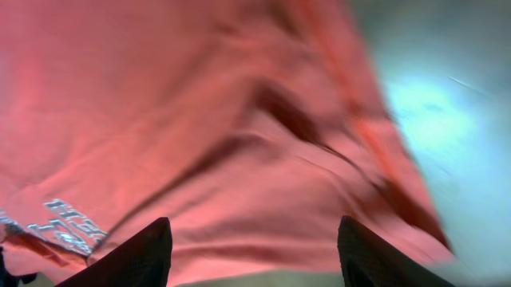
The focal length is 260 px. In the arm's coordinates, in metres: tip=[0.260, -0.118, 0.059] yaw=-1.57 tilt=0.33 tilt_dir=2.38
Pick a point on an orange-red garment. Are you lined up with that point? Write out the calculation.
Orange-red garment: at (194, 114)
Where the gripper would land: (282, 128)
Error right in the picture ~ -0.056 m
Error up in the picture ~ -0.001 m
Picture right, in the arm's axes = (cos(yaw), sin(yaw)) = (cos(-1.57), sin(-1.57)) = (0.001, -1.000)
Picture up, in the arm's axes = (-sin(yaw), cos(yaw)) = (1.000, 0.001)
Move = error right * picture right + error up * picture up = -0.056 * (0.001, -1.000) + (-0.001) * (1.000, 0.001) = (-0.001, 0.056) m
Goal = tip + move = (0.260, -0.118) + (-0.001, 0.056) = (0.259, -0.062) m
Length of the move = sqrt((-0.001)**2 + 0.056**2) = 0.056 m
Lined up (within 0.02 m)? 0.056 >= 0.02, so no
